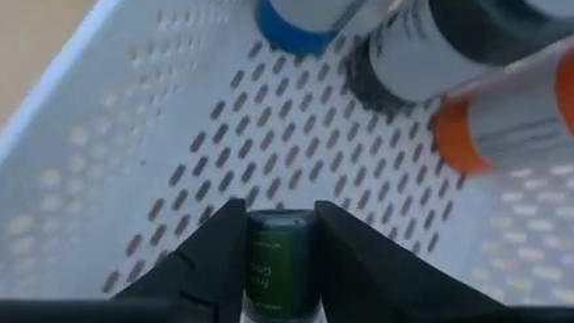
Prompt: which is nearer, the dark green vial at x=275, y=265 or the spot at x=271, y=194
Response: the dark green vial at x=275, y=265

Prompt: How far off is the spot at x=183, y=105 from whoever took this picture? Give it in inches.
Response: approximately 6.0 in

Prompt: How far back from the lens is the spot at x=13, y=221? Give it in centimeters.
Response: approximately 8.2 cm

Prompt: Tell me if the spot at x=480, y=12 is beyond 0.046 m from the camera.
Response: yes

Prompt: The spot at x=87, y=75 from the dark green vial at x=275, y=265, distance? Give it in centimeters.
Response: approximately 5.5 cm

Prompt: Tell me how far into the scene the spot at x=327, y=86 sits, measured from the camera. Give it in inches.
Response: approximately 6.8 in

